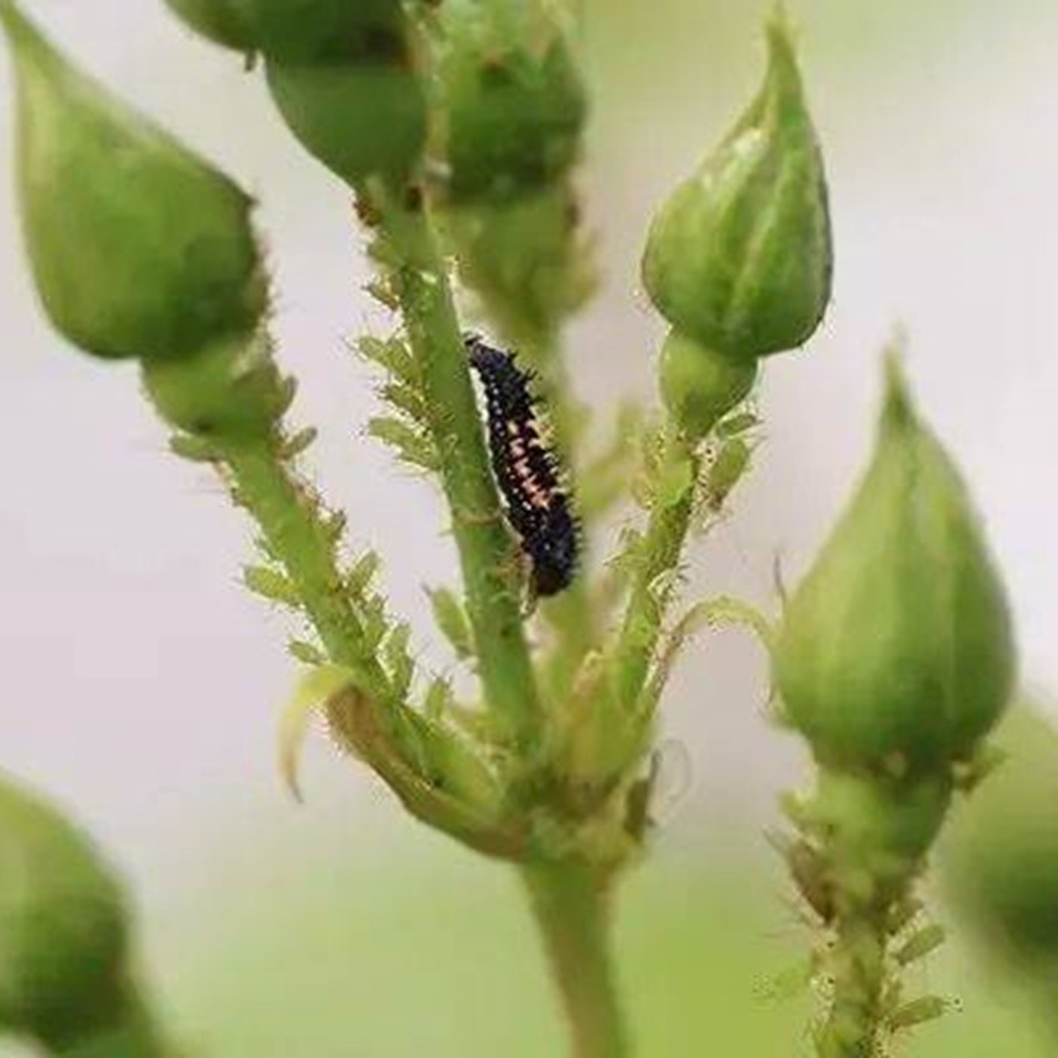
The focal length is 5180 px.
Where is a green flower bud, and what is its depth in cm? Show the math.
Pixel: (900, 614)
Opposite edges: (887, 765), (894, 360)
Span in pixels = √((894 − 887)² + (765 − 360)²) = 405 px
Real span ≈ 1.5 cm
Depth = focal length × real span ÷ span in pixels = 5180 × 1.5 ÷ 405 = 19.2 cm
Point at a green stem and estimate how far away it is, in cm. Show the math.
Pixel: (461, 467)
Opposite edges: (398, 204), (525, 744)
Span in pixels = √((525 − 398)² + (744 − 204)²) = 555 px
Real span ≈ 2.1 cm
Depth = focal length × real span ÷ span in pixels = 5180 × 2.1 ÷ 555 = 19.6 cm
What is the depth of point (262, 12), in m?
0.189
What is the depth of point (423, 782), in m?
0.197
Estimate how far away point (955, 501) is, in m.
0.187
